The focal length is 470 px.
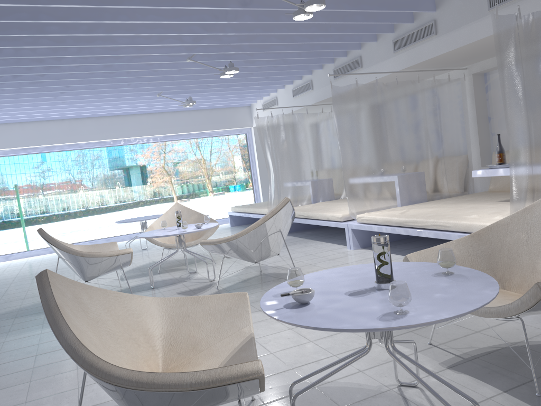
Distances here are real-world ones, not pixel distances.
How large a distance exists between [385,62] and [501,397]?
15.7ft

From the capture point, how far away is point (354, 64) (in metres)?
6.44

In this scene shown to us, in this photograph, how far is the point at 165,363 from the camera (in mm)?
1907

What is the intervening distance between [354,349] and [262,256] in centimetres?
177

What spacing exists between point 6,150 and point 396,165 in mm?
6941

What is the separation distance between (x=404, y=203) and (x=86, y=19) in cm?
387

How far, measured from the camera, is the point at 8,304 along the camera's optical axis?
476 centimetres

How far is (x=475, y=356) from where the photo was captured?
7.33ft

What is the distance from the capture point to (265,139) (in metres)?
7.30

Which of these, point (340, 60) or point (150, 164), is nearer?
point (340, 60)

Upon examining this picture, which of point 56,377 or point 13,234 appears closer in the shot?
point 56,377

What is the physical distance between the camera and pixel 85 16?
3.96 m

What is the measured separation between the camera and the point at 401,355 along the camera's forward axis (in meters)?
1.64

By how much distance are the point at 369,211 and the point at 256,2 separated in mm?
2597

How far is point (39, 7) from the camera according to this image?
12.5ft

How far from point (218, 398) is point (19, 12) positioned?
3.69 meters

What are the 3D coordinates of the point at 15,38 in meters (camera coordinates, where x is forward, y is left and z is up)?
(4.37, 2.38, 1.53)

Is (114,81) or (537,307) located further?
(114,81)

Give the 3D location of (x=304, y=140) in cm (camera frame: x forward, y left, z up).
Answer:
(751, -54, 100)

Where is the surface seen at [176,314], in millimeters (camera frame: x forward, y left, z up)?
(2061, 415, -489)

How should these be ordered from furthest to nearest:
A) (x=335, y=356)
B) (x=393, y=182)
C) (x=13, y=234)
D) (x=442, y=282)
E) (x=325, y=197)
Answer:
(x=13, y=234), (x=325, y=197), (x=393, y=182), (x=335, y=356), (x=442, y=282)

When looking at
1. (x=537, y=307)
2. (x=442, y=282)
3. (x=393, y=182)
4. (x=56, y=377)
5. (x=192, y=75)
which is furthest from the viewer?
(x=192, y=75)

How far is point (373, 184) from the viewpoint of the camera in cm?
541
